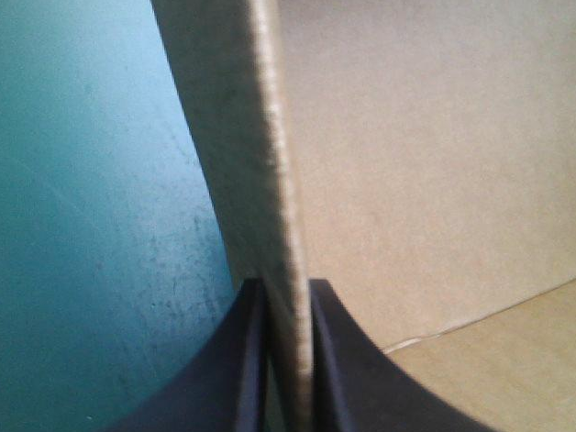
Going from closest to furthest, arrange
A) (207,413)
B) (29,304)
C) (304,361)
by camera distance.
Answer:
(207,413)
(304,361)
(29,304)

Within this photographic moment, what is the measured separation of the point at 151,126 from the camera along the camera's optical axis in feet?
1.091

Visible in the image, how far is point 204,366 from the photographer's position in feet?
0.259

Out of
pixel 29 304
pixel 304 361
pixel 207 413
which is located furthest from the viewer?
pixel 29 304

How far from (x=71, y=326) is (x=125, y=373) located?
4.6 centimetres

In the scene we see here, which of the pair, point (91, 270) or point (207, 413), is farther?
point (91, 270)

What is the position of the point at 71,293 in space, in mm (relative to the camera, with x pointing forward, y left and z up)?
(300, 141, -51)

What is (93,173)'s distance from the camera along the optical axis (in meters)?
0.319

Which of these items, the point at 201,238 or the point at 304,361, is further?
the point at 201,238

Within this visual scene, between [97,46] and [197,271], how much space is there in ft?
0.618

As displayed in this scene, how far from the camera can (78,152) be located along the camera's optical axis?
0.321 metres

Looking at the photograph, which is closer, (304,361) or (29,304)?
(304,361)

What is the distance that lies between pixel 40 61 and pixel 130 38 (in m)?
0.067

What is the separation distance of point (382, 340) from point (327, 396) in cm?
16.7

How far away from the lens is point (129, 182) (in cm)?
32.2

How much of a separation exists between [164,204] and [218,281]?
67 mm

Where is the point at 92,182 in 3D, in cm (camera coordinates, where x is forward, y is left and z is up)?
(31.8, 13.7, 2.4)

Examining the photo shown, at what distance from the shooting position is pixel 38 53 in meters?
0.334

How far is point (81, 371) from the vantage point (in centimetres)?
29.0

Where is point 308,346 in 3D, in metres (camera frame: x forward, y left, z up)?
(0.097, -0.004, -0.027)

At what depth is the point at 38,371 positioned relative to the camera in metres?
0.286

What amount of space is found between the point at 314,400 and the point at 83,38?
340 mm

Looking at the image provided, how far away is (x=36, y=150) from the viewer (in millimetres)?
317
